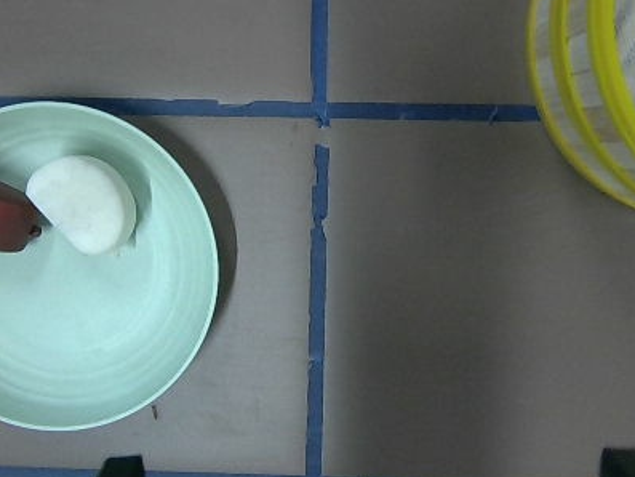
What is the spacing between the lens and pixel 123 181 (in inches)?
17.33

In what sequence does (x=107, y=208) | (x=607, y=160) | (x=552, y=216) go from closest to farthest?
(x=607, y=160) → (x=107, y=208) → (x=552, y=216)

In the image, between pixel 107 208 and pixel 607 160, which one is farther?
pixel 107 208

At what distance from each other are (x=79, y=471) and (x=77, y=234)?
16.8 centimetres

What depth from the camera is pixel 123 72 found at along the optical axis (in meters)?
0.45

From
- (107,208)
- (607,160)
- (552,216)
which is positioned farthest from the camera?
(552,216)

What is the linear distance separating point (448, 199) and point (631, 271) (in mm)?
120

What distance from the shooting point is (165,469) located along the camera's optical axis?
483 mm

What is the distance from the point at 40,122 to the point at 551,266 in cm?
32.1

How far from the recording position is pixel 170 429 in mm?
479

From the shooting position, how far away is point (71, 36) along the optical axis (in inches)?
17.56

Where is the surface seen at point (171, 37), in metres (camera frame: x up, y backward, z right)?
(0.122, -0.445, -0.088)

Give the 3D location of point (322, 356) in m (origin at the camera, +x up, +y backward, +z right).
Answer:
(-0.074, -0.470, 0.003)

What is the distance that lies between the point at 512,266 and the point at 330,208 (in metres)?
0.12

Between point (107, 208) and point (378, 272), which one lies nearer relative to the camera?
point (107, 208)

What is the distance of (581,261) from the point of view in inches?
18.03

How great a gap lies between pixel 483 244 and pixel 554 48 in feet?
0.42

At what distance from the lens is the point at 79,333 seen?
1.531 feet

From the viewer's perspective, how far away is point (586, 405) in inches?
18.51

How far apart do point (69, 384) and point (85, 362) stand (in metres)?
0.02

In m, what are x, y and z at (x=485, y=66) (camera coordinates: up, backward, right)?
(0.103, -0.443, 0.101)

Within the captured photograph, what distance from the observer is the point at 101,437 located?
1.578 feet

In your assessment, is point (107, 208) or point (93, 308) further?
point (93, 308)
